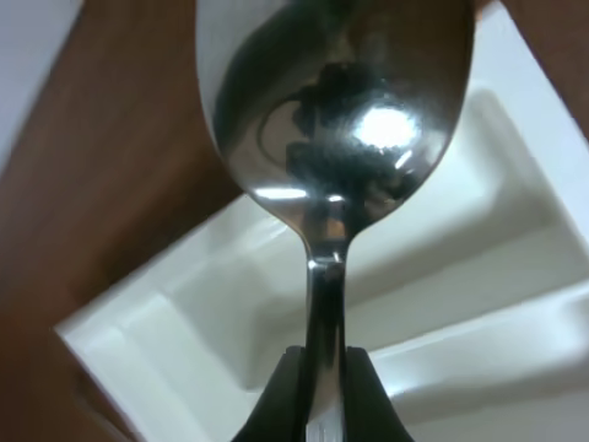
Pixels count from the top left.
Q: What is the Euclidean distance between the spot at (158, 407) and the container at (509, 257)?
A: 35.8 cm
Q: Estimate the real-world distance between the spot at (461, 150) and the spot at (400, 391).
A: 18.2 cm
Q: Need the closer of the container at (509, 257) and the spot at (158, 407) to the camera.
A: the container at (509, 257)
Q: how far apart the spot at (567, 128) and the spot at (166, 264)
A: 24.2 cm
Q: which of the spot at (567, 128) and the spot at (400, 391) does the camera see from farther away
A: the spot at (400, 391)
